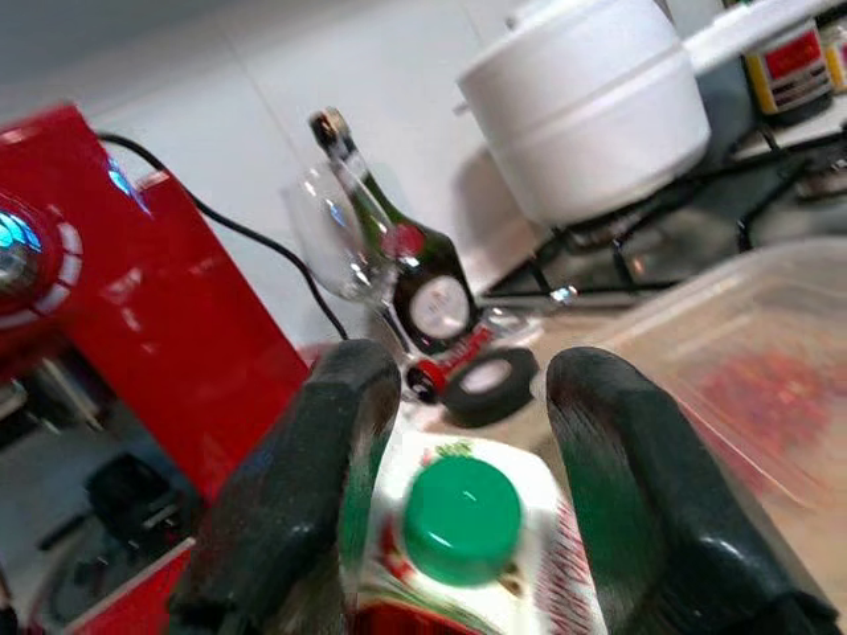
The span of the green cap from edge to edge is 2.3 cm.
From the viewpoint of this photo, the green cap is 11.2 cm away.
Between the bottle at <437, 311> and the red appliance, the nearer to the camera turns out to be the red appliance.
